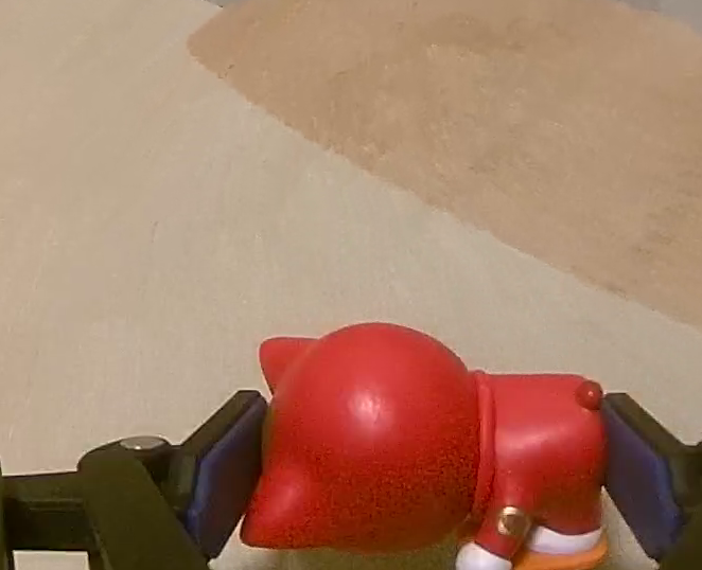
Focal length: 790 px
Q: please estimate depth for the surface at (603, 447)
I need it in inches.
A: Around 5.1 inches.
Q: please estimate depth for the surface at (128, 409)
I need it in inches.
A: Around 8.2 inches.
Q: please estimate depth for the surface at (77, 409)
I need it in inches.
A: Around 8.3 inches.
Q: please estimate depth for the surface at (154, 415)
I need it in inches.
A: Around 8.2 inches.
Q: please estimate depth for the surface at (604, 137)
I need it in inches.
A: Around 11.3 inches.
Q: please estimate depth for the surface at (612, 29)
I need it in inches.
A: Around 13.7 inches.
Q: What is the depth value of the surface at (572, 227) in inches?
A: That's 10.0 inches.
